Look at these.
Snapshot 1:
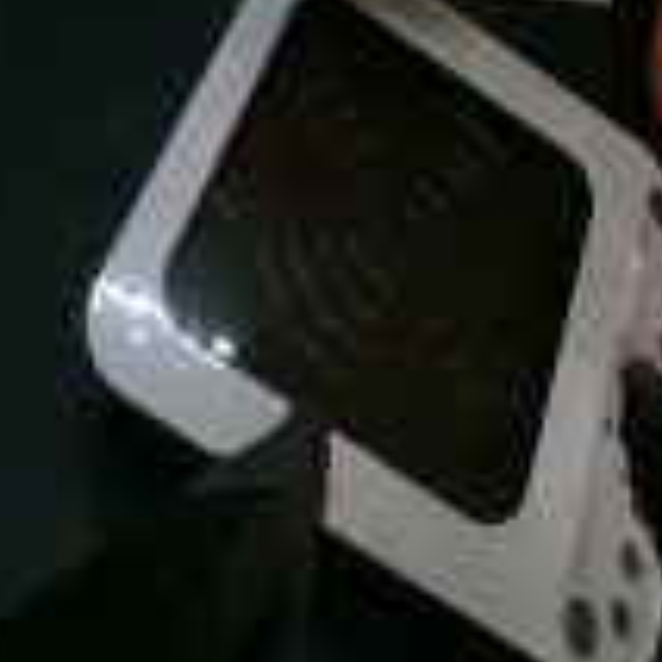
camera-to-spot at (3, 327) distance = 27.4 centimetres
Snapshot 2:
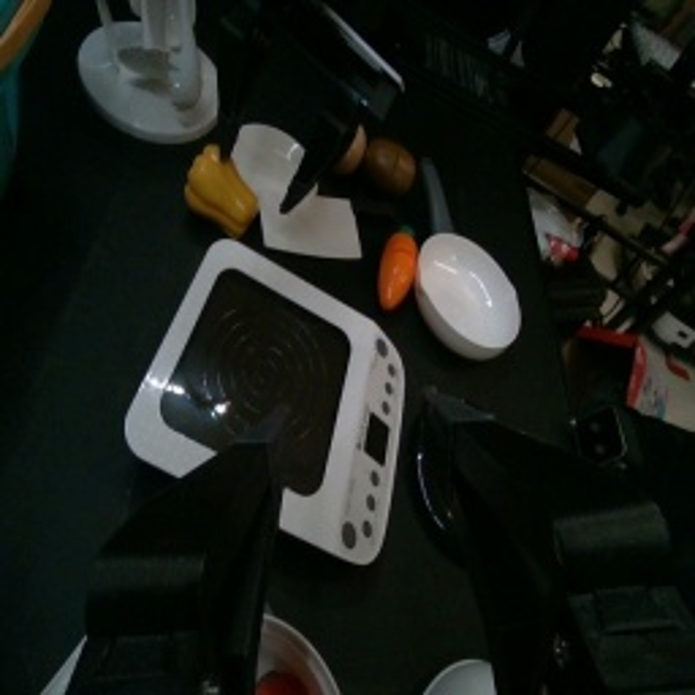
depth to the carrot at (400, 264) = 37.7 centimetres
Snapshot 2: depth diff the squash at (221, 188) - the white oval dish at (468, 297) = -8.7 centimetres
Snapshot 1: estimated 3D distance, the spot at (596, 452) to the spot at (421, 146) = 8.5 centimetres
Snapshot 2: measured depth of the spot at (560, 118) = 67.2 centimetres
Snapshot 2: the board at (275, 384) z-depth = 28.3 centimetres
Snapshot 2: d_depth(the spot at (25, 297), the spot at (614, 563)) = 20.4 centimetres
